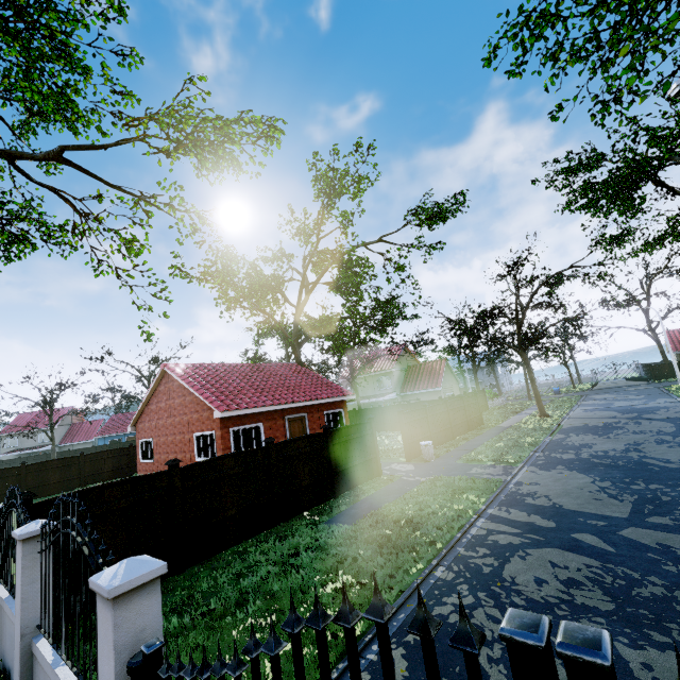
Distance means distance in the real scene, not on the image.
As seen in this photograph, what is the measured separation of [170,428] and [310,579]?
15.5 metres

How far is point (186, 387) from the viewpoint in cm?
1800

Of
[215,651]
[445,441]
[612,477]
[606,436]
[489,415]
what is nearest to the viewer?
[215,651]

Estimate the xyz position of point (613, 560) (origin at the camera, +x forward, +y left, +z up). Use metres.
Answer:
(6.24, -5.02, -4.05)

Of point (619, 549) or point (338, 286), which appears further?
point (338, 286)

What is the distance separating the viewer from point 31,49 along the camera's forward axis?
16688mm

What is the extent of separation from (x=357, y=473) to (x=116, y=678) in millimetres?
11814

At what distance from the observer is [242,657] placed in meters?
4.98

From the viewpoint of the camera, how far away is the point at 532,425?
2298cm

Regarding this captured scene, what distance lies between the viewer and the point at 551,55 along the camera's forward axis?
9.62 metres

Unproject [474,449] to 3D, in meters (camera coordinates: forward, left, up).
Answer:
(17.59, -6.96, -5.69)

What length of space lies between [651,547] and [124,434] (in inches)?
2497

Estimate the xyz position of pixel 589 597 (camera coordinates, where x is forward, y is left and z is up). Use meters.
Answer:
(5.35, -3.92, -4.05)

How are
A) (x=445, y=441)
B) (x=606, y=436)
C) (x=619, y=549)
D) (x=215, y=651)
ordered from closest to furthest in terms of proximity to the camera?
(x=215, y=651)
(x=619, y=549)
(x=606, y=436)
(x=445, y=441)

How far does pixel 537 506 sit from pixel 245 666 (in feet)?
32.8

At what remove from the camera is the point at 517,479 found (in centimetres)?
1205

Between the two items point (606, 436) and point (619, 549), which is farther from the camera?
point (606, 436)

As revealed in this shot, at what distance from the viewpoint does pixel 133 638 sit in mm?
2604

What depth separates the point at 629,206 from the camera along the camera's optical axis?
31.7m

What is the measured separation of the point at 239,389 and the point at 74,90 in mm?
17828

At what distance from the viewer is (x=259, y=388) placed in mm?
20188

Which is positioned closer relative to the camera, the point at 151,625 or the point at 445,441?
the point at 151,625

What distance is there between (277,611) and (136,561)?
440cm
